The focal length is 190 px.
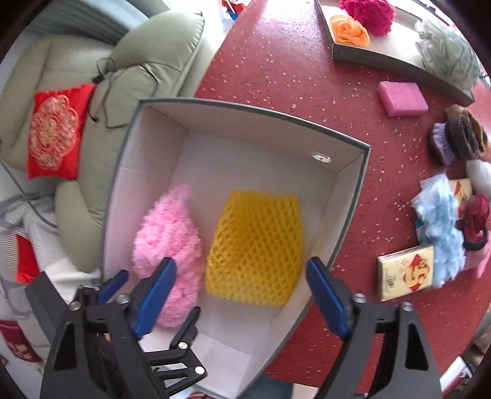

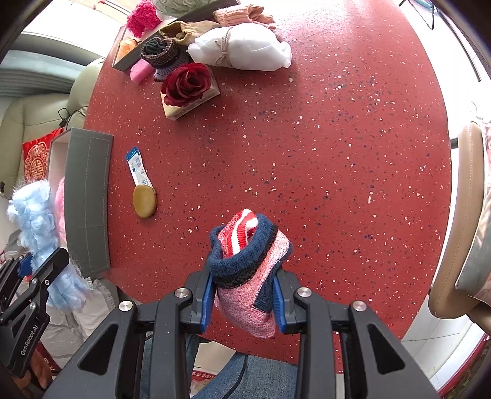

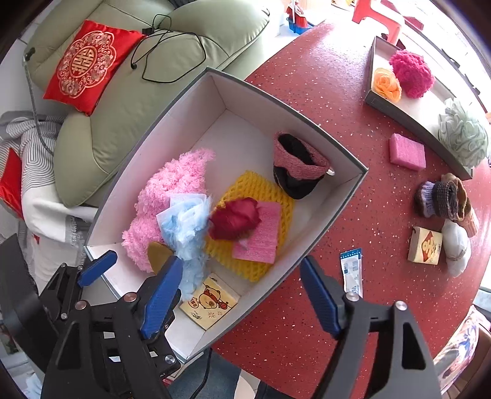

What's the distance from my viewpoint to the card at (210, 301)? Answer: Close to 0.231 metres.
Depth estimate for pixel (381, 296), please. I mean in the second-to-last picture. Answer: Close to 0.155 metres.
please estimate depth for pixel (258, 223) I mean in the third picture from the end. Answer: It's 0.188 metres away.
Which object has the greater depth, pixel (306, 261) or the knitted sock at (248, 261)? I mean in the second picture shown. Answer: Pixel (306, 261), it's more distant.
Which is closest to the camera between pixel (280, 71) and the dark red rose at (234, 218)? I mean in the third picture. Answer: I'd say the dark red rose at (234, 218).
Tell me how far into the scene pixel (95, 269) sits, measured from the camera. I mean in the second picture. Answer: 0.283 metres.
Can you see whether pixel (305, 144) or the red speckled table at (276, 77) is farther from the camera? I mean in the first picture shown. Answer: It's the red speckled table at (276, 77).
